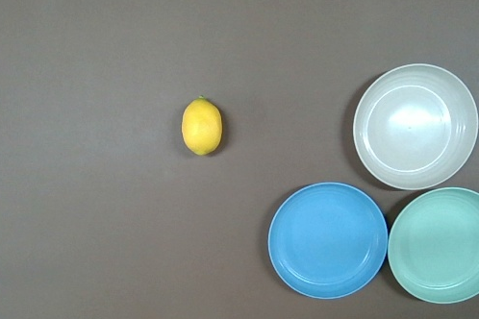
**Question:** For a person standing where the camera is and facing the same way, which hand, left or right, is farther from the mint plate at (448, 245)?
**Answer:** Left.

**Question:** If both sat the same distance from one lamp, which of the mint plate at (448, 245) or the lemon would cast the larger shadow?
**Answer:** The mint plate.

